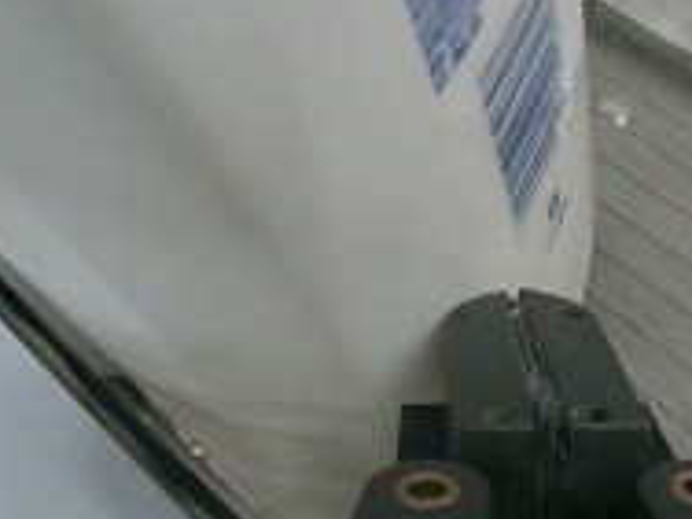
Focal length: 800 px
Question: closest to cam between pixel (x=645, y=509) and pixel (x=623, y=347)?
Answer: Pixel (x=645, y=509)

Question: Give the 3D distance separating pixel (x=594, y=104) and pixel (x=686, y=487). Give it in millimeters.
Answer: Around 139 millimeters

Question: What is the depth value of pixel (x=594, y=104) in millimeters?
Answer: Around 190 millimeters

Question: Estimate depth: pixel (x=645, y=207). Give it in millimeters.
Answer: Around 174 millimeters

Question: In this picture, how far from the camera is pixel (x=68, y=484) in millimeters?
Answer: Around 164 millimeters

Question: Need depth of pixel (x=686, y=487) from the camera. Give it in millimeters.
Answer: Around 67 millimeters

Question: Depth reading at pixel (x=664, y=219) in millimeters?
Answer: Around 172 millimeters

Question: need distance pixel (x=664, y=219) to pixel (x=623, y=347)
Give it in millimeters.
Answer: Around 33 millimeters

